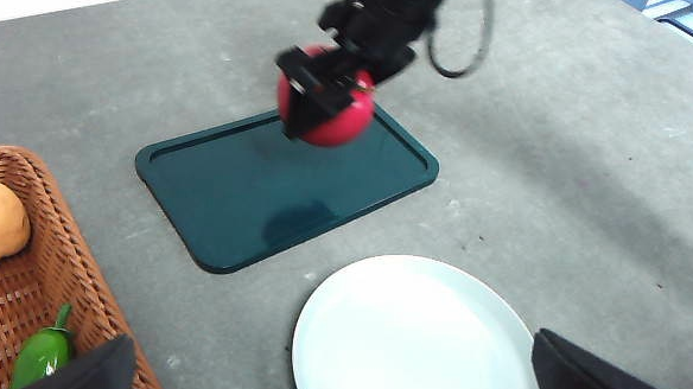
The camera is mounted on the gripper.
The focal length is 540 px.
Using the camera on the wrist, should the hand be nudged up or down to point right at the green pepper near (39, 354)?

Down

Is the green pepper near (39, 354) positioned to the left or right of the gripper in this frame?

Left

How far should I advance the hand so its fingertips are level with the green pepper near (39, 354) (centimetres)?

16.9 centimeters

